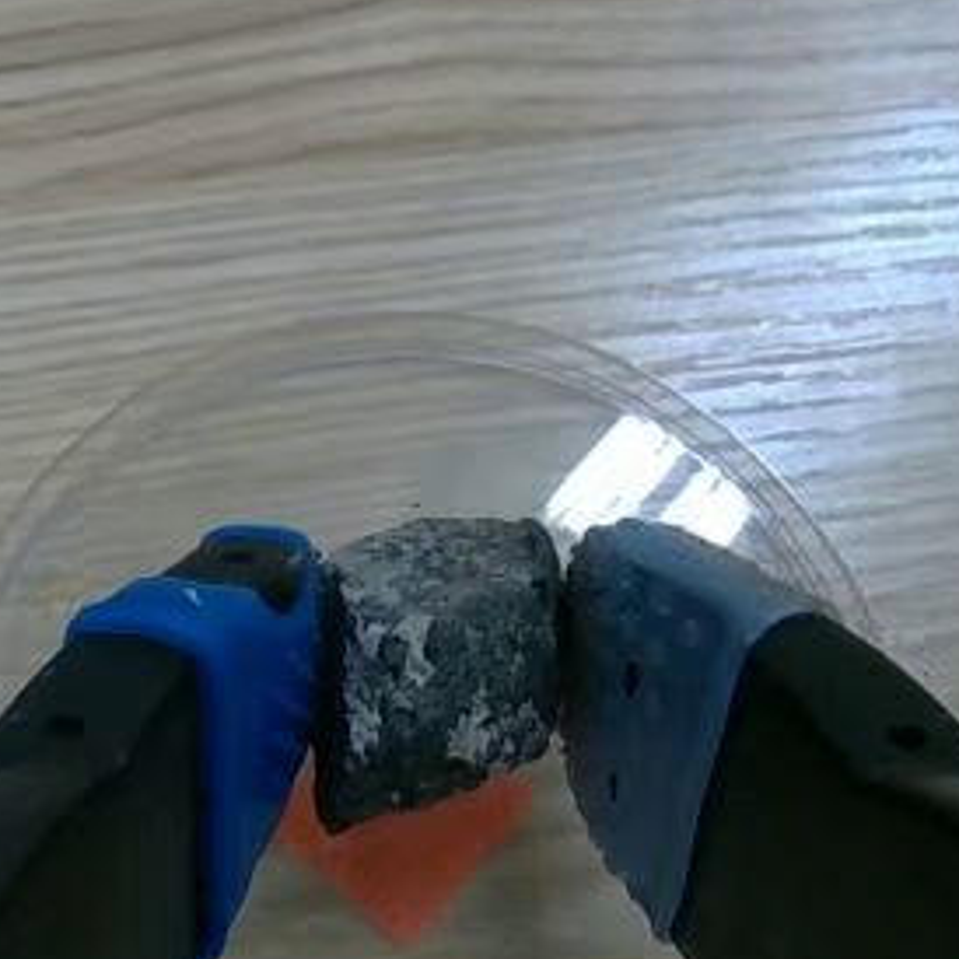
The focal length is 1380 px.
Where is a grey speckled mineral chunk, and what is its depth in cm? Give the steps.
Location: (442, 684)
Edges: (439, 519), (439, 799)
Size in the image = 799 − 519 = 280 px
Actual size ≈ 3.0 cm
Depth = focal length × actual size / size in the image = 1380 × 3.0 / 280 = 14.8 cm
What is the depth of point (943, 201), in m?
0.147
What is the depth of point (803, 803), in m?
0.106
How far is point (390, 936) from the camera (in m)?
0.135
